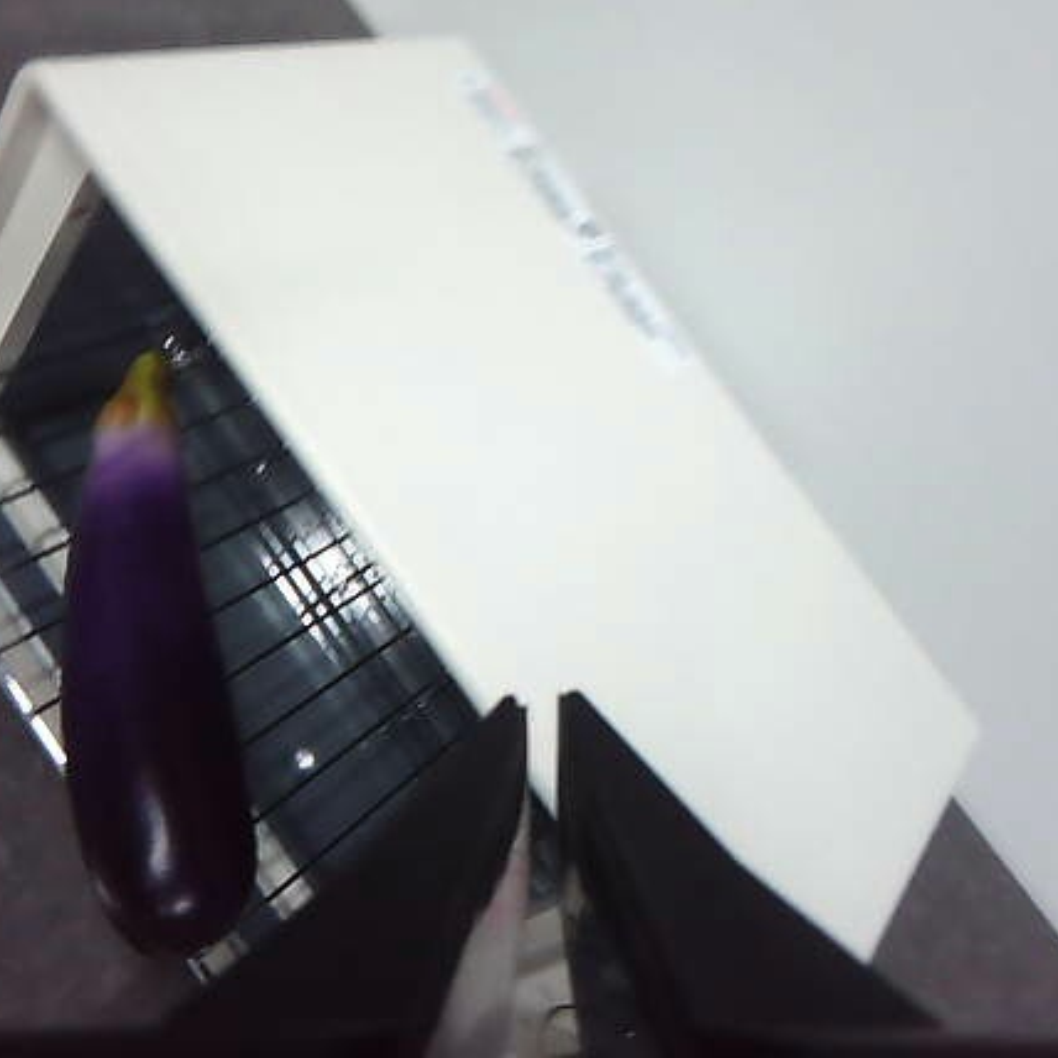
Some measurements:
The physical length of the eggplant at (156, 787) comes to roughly 6.5 in.
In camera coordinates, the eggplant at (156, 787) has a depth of 13.1 in.
